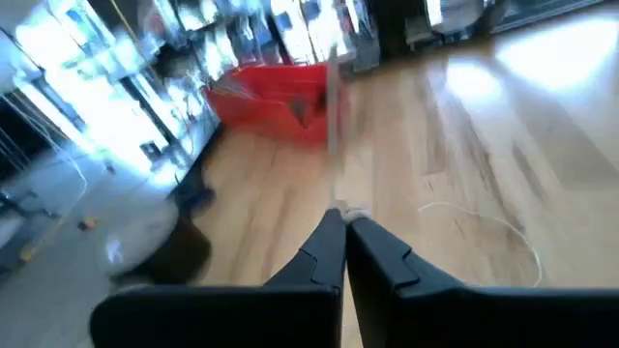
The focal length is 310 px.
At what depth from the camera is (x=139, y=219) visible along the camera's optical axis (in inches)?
15.09

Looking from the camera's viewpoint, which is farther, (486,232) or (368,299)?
(486,232)

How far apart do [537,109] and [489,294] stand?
0.433m

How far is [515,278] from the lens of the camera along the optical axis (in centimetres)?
24.4

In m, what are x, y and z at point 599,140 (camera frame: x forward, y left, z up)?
(0.312, -0.289, 0.037)

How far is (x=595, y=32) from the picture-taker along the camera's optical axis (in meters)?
0.449

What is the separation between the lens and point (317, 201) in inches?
15.35

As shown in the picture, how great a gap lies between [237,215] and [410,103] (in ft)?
1.007

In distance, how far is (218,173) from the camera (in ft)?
1.721

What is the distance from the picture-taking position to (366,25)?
1.872 ft

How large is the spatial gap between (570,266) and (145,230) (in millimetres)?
410

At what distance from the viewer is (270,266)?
1.114 ft

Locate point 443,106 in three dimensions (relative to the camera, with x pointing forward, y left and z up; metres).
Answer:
(0.446, -0.188, 0.101)

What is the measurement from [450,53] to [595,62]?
209 millimetres

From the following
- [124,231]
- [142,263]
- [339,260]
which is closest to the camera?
[339,260]

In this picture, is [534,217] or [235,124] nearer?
[534,217]

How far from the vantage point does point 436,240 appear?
0.962ft

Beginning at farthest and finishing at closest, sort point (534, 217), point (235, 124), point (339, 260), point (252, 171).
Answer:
1. point (235, 124)
2. point (252, 171)
3. point (534, 217)
4. point (339, 260)

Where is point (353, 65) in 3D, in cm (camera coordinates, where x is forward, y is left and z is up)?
(63.7, -8.4, 22.9)

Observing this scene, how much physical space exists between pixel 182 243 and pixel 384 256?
335mm

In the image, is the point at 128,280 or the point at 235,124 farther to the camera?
the point at 235,124

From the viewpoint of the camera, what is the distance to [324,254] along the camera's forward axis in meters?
0.072

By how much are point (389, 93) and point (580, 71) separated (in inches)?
9.91
